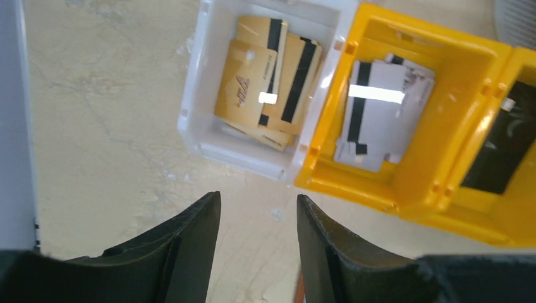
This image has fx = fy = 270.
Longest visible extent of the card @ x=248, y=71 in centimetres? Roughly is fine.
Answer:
I'd guess 9 centimeters.
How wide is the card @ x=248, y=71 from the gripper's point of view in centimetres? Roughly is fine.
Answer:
roughly 5 centimeters
